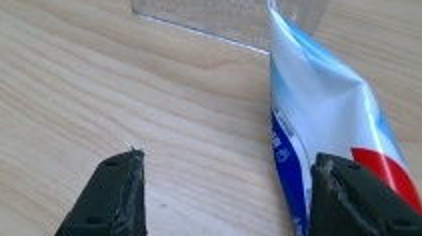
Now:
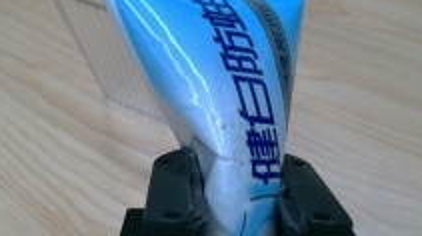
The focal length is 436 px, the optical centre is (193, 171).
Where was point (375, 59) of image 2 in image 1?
out of view
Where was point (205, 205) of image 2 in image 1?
moved
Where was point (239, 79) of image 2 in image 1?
out of view
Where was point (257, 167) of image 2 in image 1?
moved
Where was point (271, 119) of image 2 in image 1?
moved
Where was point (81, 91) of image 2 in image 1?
[102, 8]
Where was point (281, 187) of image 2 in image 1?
on the gripper
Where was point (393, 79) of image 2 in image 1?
out of view
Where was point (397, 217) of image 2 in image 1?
out of view
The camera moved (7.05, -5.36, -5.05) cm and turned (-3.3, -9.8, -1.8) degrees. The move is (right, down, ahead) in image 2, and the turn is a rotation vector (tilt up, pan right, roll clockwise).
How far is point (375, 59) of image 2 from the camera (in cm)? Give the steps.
In image 1: out of view, so can't triangulate
Estimated depth ≈ 27.9 cm
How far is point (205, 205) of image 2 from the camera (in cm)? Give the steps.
In image 1: it moved, so can't triangulate
Estimated depth ≈ 8.6 cm
